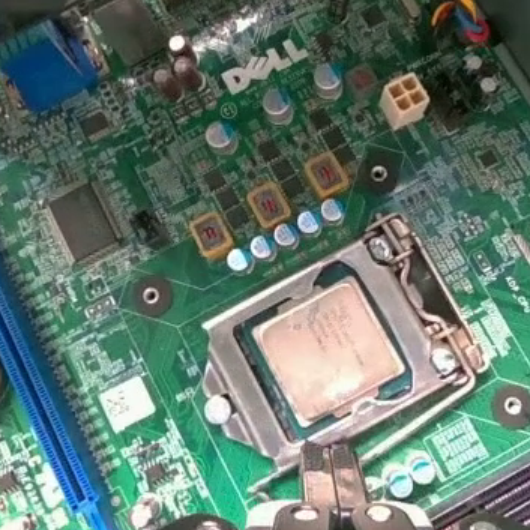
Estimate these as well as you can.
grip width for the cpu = 1.3 inches
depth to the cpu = 6.3 inches
